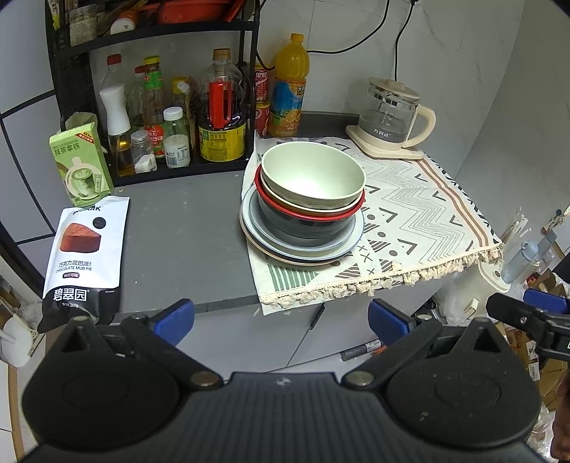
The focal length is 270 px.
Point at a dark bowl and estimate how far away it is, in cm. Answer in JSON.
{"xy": [291, 225], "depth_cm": 35.6}
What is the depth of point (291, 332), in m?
0.578
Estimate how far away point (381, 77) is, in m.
0.670
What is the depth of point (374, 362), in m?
0.067
